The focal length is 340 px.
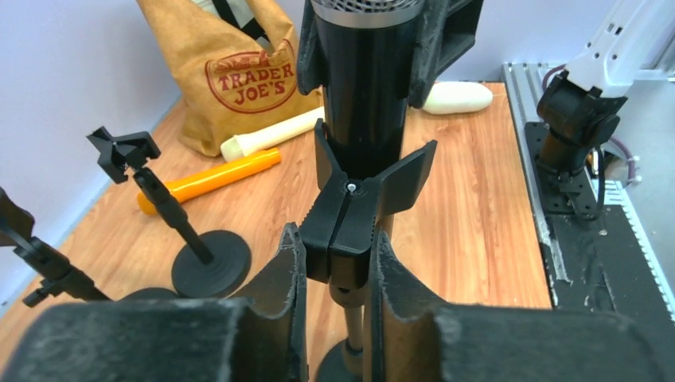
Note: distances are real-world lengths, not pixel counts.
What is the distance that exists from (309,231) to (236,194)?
0.47m

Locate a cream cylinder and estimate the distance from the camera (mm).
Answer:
(271,134), 612 mm

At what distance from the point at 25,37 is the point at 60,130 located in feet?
0.44

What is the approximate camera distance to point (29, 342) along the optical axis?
0.104ft

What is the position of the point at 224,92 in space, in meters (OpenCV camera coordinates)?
(-0.196, -0.167, 0.563)

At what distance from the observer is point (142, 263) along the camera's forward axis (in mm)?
496

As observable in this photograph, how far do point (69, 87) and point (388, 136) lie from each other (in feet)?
2.12

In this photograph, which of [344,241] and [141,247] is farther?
[141,247]

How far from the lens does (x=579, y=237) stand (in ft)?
1.48

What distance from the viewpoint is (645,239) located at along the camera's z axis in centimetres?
44.0

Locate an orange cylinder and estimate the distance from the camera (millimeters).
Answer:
[208,177], 558 millimeters

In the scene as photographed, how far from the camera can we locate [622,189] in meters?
0.50

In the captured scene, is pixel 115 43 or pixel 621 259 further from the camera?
pixel 115 43

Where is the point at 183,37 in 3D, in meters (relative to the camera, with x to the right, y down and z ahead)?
(-0.260, -0.255, 0.554)

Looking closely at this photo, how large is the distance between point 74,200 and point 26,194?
0.242ft

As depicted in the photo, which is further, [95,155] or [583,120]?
[95,155]

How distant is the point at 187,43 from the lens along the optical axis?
0.56 meters

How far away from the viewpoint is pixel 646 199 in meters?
0.48

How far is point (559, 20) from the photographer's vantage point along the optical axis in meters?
0.67
